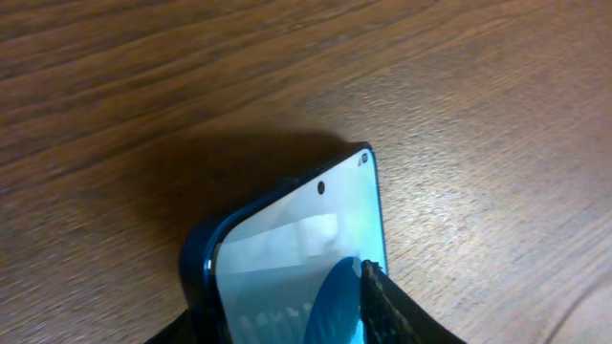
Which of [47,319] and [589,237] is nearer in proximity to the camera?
[47,319]

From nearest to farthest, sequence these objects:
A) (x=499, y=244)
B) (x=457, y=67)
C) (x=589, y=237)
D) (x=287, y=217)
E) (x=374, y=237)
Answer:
(x=287, y=217) → (x=374, y=237) → (x=457, y=67) → (x=499, y=244) → (x=589, y=237)

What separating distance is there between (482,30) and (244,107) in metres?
0.10

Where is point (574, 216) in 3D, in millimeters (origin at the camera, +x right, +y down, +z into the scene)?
(154, 25, 177)

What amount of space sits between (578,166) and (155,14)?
214 millimetres

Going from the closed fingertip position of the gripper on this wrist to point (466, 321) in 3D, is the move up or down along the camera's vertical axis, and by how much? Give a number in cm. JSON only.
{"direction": "down", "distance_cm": 4.1}

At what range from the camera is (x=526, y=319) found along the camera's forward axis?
174 mm

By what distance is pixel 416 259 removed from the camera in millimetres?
133

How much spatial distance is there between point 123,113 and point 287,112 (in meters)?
0.05

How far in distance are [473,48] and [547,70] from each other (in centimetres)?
5.1

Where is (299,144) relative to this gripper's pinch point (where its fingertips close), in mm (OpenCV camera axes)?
(-1, -43, 9)

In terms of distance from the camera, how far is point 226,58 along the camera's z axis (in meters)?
0.09

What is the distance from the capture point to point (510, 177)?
149 millimetres

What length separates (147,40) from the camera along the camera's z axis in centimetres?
8.3

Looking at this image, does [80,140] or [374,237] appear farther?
[374,237]

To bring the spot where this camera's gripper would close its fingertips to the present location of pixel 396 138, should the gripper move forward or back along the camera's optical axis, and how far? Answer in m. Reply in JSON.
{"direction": "forward", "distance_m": 0.024}

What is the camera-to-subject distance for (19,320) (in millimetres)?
82

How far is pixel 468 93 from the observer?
130mm

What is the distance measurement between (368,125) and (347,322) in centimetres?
6.6

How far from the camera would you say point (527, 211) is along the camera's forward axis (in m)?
0.16

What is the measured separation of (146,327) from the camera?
95 mm

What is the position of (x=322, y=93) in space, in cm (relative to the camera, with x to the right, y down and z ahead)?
(0.5, -2.7, 10.5)

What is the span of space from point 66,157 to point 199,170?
3.3 cm

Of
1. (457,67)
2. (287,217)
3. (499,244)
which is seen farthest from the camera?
(499,244)

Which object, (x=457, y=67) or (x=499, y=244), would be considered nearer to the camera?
(x=457, y=67)

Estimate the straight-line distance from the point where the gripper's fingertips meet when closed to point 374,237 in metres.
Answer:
0.03

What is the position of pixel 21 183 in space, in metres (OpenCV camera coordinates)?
(-0.072, 0.003, 0.077)
